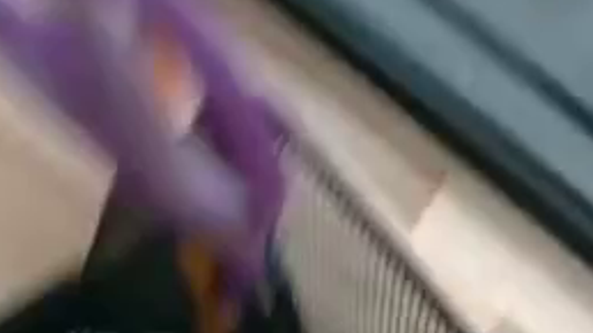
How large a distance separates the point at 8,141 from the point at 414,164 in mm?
190

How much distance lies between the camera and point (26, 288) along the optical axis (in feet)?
0.878

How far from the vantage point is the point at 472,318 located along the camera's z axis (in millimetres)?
345

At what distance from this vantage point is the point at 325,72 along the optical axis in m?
0.373

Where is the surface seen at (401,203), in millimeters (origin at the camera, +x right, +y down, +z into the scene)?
(50, 18, 363)

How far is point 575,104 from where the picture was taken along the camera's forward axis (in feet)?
5.923

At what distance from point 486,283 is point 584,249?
0.059 metres

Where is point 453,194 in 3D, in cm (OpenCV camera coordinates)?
(7.8, 1.5, 37.8)

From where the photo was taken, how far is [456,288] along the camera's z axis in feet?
1.152

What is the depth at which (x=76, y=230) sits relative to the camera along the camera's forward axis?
0.932 ft

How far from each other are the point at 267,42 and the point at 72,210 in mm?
133

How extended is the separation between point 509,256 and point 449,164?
0.179ft

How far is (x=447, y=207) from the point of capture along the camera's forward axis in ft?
1.224

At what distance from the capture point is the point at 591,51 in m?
1.917

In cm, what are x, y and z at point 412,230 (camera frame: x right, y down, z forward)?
(5.5, 3.1, 36.0)

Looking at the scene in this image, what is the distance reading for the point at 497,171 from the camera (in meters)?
0.384

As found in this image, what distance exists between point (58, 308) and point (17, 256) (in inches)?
1.37
